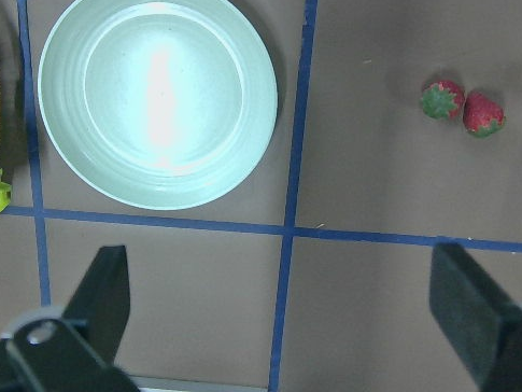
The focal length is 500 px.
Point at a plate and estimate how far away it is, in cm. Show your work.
Pixel: (158, 84)
Edge pixels: (39, 92), (276, 92)
Apparent size = 276 − 39 = 237 px
Physical size ≈ 19.4 cm
Distance from the camera = focal length × physical size / apparent size = 500 × 19.4 / 237 = 40.9 cm
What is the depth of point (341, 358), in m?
0.514
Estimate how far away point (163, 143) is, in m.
0.440
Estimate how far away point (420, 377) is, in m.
0.517
